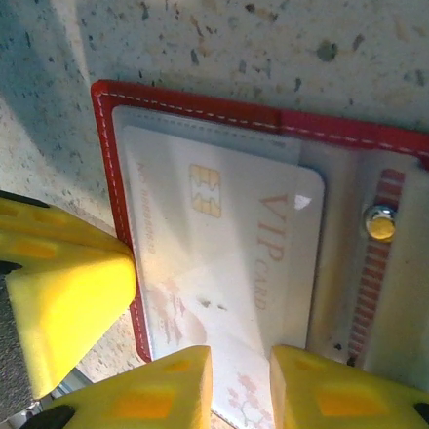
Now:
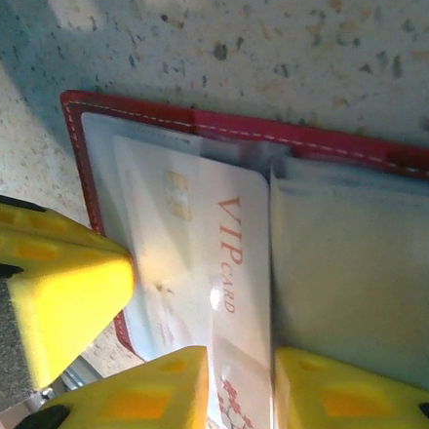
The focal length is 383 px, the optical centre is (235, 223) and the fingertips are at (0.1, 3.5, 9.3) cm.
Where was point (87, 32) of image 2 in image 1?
[133, 21]
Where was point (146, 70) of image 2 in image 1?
[214, 68]
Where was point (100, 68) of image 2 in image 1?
[147, 63]
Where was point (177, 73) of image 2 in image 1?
[259, 74]
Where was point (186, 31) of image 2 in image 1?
[280, 25]
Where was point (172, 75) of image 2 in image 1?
[250, 76]
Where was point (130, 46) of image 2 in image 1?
[194, 39]
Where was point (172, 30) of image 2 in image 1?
[258, 23]
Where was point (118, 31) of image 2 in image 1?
[179, 21]
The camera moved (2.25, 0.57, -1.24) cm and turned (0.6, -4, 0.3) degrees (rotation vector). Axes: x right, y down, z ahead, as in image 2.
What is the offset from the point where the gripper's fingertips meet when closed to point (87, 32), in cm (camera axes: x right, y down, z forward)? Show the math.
Match in image 1: (133, 21)
Lens distortion: small
With the camera's turn undone = (133, 21) rotated by (-0.6, 4, -0.3) degrees = (161, 30)
Parallax in x = 161 - 87 = 74 px
Pixels from centre = 161 - 235 = -74 px
Depth = (focal length * move right - pixels from centre * move ahead) / parallax = (383 * 2.25 - (-74) * (-1.24)) / 74 = (861.75 - 91.76) / 74 = 769.99 / 74 = 10.4 cm
Right of the camera = (x - centre x) * depth / focal length = (87 - 235) * 10.4 / 383 = -4.0 cm
Down from the camera = (y - centre y) * depth / focal length = (32 - 223) * 10.4 / 383 = -5.2 cm
Offset = (right, down, depth) - fingertips = (-4.0, -5.2, 10.4) - (0.1, 3.5, 9.3) = (-4.1, -8.7, 1.1) cm
Between the fingers? no
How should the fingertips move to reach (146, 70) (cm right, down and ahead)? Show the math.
Match in image 1: (214, 68)
Lens distortion: small
With the camera's turn undone = (214, 68) rotated by (-0.6, 4, -0.3) degrees = (240, 73)
Parallax in x = 240 - 146 = 94 px
Pixels from centre = 240 - 235 = 5 px
Depth = (focal length * move right - pixels from centre * move ahead) / parallax = (383 * 2.25 - 5 * (-1.24)) / 94 = (861.75 - (-6.2)) / 94 = 867.95 / 94 = 9.2 cm
Right of the camera = (x - centre x) * depth / focal length = (146 - 235) * 9.2 / 383 = -2.1 cm
Down from the camera = (y - centre y) * depth / focal length = (70 - 223) * 9.2 / 383 = -3.7 cm
Offset = (right, down, depth) - fingertips = (-2.1, -3.7, 9.2) - (0.1, 3.5, 9.3) = (-2.2, -7.2, -0.1) cm
Between the fingers? no
